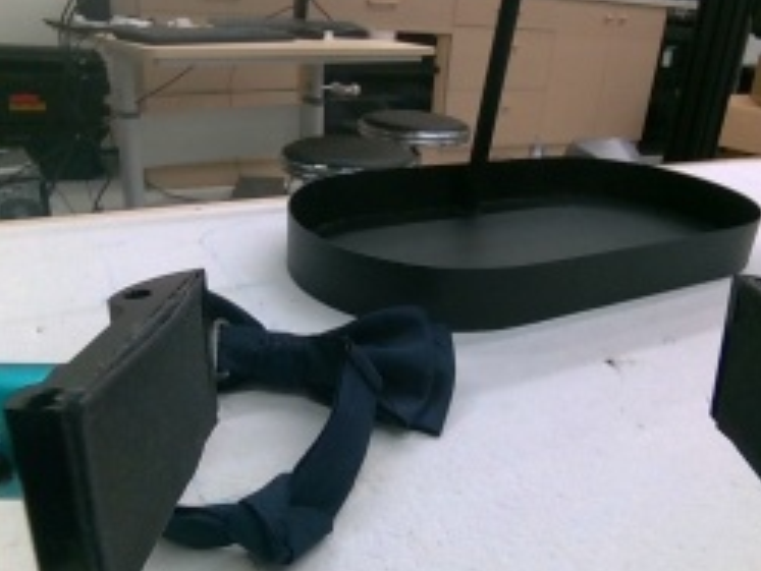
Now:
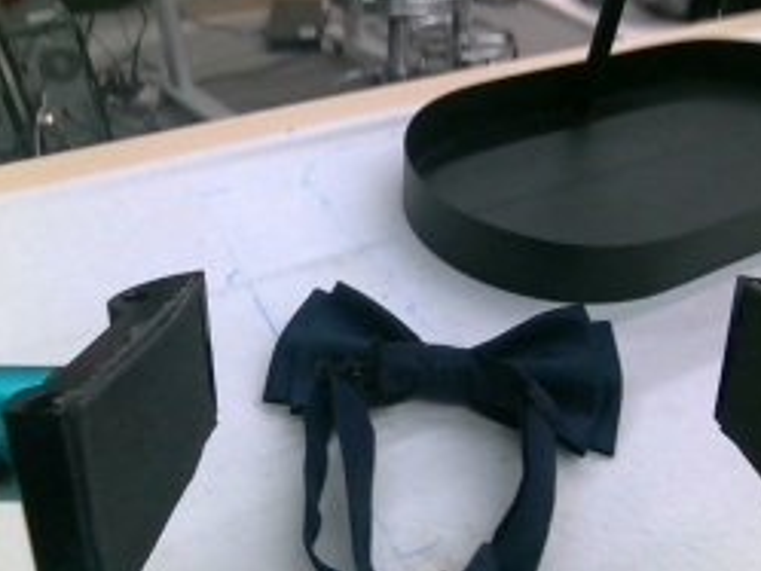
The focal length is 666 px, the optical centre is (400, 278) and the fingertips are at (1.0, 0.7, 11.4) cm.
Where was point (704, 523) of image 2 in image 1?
[518, 488]
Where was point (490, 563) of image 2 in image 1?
[285, 489]
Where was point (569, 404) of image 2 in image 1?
[399, 386]
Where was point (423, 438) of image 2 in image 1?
[256, 416]
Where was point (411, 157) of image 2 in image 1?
[297, 216]
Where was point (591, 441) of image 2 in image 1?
[418, 420]
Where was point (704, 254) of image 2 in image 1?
[557, 299]
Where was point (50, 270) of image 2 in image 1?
out of view
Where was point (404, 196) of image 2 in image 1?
[289, 250]
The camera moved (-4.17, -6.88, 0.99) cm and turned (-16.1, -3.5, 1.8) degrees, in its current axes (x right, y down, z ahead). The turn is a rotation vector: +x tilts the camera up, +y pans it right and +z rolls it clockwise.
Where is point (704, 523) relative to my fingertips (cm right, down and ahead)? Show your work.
Match in image 1: (518, 488)
Lens distortion: small
With the camera's turn undone = (518, 488) rotated by (16.1, 3.5, -1.8) degrees = (558, 291)
Disparity in y = 291 - 523 = -232 px
Pixels from centre = 291 - 278 = 13 px
Depth = (focal length * move down - pixels from centre * move ahead) / disparity = (666 * (-6.88) - 13 * 0.99) / (-232) = (-4582.08 - 12.87) / (-232) = -4594.95 / (-232) = 19.8 cm
Right of the camera = (x - centre x) * depth / focal length = (704 - 400) * 19.8 / 666 = 9.0 cm
Down from the camera = (y - centre y) * depth / focal length = (523 - 278) * 19.8 / 666 = 7.3 cm
From the fingertips = (right, down, depth) - fingertips = (9.0, 7.3, 19.8) - (1.0, 0.7, 11.4) = (8.0, 6.6, 8.4) cm
Between the fingers? no
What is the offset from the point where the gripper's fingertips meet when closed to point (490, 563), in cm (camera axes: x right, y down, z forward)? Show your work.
Match in image 1: (285, 489)
Lens distortion: small
With the camera's turn undone = (285, 489) rotated by (16.1, 3.5, -1.8) degrees = (335, 297)
Disparity in y = 297 - 563 = -266 px
Pixels from centre = 297 - 278 = 19 px
Depth = (focal length * move down - pixels from centre * move ahead) / disparity = (666 * (-6.88) - 19 * 0.99) / (-266) = (-4582.08 - 18.81) / (-266) = -4600.89 / (-266) = 17.3 cm
Right of the camera = (x - centre x) * depth / focal length = (490 - 400) * 17.3 / 666 = 2.3 cm
Down from the camera = (y - centre y) * depth / focal length = (563 - 278) * 17.3 / 666 = 7.4 cm
From the fingertips = (right, down, depth) - fingertips = (2.3, 7.4, 17.3) - (1.0, 0.7, 11.4) = (1.3, 6.7, 5.9) cm
Between the fingers? no
